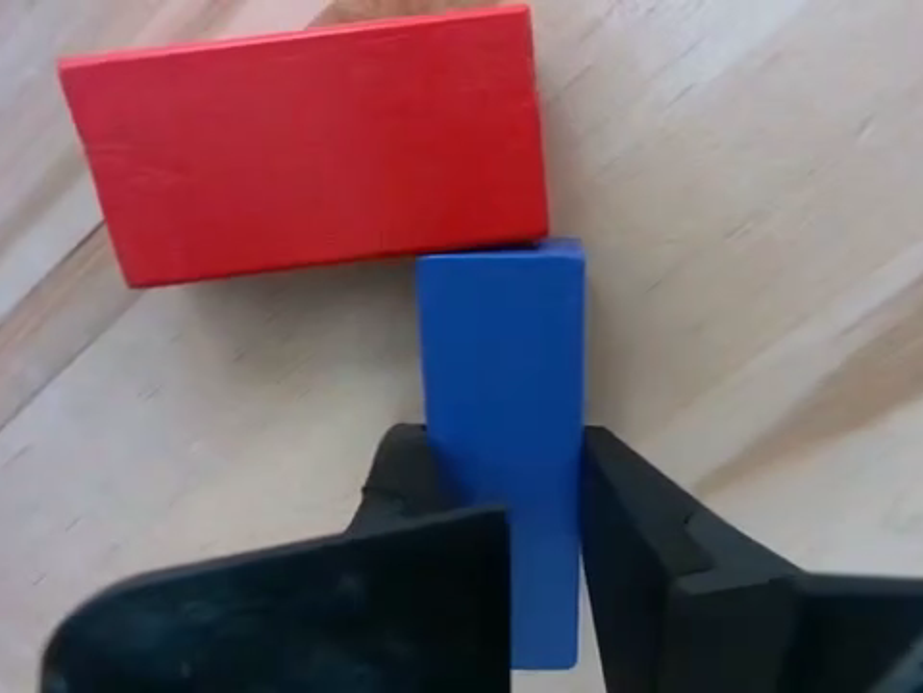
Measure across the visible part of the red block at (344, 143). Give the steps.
True size ≈ 5.5 cm
Edge pixels: (93, 173), (536, 121)
Size in the image = √((536 − 93)² + (173 − 121)²) = 446 px
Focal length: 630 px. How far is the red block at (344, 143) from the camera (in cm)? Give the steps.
Distance from the camera = focal length × true size ÷ size in the image = 630 × 5.5 ÷ 446 = 7.8 cm
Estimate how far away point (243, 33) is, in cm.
8.6
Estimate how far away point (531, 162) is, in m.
0.078
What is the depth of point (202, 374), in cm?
10.1
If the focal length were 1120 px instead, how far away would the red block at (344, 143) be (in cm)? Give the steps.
Distance from the camera = focal length × true size ÷ size in the image = 1120 × 5.5 ÷ 446 = 13.8 cm
